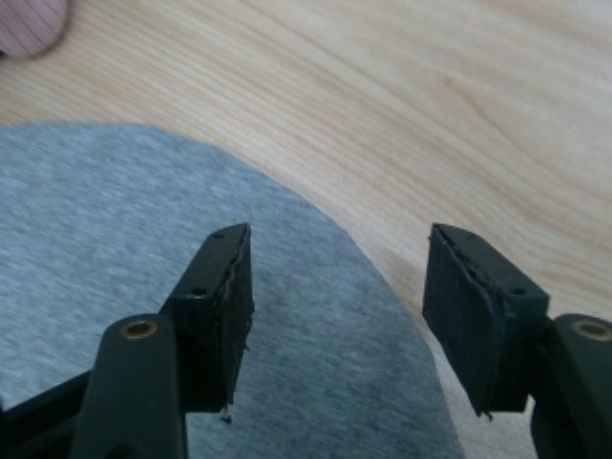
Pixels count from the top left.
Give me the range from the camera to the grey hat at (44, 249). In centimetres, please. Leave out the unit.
12.4
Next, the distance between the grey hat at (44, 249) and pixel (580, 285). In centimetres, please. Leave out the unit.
16.1
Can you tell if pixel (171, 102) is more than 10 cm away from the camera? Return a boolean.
True
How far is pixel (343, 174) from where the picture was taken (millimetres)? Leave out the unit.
134
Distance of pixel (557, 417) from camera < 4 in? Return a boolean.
True
